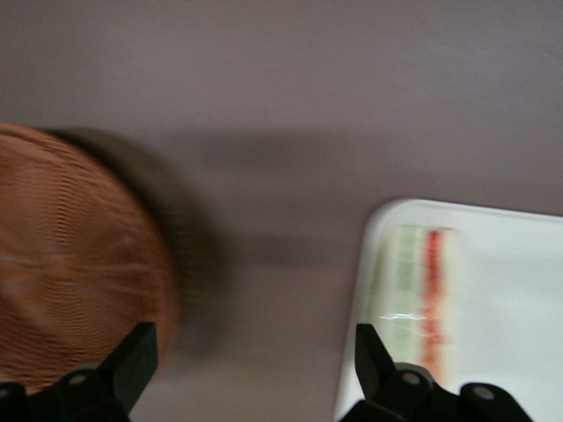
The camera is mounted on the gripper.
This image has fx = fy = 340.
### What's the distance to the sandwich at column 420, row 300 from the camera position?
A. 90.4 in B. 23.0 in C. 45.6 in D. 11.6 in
D

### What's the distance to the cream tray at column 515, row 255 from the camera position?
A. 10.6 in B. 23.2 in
A

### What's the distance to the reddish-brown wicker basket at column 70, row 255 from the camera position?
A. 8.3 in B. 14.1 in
B

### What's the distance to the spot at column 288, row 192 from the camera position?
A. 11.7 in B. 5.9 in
A

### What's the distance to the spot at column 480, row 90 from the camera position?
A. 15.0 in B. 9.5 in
B

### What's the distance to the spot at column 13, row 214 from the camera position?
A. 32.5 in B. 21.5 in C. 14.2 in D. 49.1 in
C

